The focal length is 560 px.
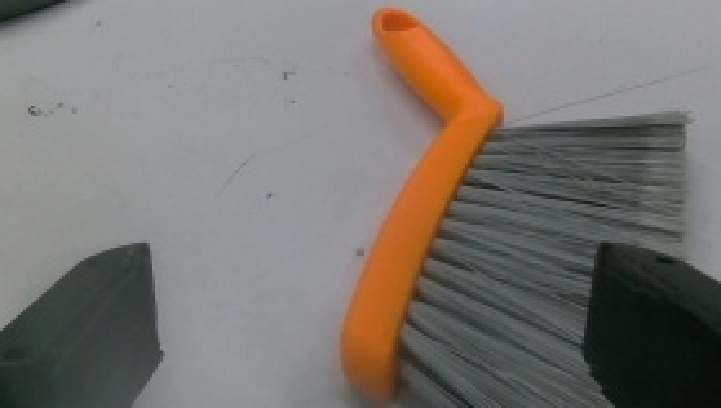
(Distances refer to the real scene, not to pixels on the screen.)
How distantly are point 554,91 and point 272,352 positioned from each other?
16.0 centimetres

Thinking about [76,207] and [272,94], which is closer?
[76,207]

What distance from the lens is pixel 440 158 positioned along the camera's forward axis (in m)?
0.188

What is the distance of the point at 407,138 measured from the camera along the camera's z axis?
0.743 ft

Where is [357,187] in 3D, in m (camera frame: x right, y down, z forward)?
(-0.001, -0.006, 0.207)

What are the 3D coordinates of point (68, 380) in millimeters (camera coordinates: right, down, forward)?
(-35, 22, 65)

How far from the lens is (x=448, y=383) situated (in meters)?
0.143

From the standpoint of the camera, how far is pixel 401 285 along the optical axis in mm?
154

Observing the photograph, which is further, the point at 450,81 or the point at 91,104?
the point at 91,104

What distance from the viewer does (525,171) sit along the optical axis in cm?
19.0

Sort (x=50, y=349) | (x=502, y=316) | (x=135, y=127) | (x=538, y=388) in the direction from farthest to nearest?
(x=135, y=127) → (x=502, y=316) → (x=538, y=388) → (x=50, y=349)

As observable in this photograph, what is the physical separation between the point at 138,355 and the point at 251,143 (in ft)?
0.515

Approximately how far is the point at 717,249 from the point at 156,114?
22.6cm

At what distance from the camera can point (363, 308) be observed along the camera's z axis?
14.8 cm

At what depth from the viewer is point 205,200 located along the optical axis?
0.690 feet

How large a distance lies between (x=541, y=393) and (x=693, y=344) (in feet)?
0.218

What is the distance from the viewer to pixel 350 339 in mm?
143

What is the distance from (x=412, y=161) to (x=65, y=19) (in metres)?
0.279

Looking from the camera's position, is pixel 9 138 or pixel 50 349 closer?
pixel 50 349

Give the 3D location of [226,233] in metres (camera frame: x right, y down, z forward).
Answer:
(-0.048, 0.011, 0.196)

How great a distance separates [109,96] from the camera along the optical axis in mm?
277

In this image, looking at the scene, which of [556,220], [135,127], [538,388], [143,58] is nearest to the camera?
[538,388]

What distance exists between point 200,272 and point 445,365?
87mm
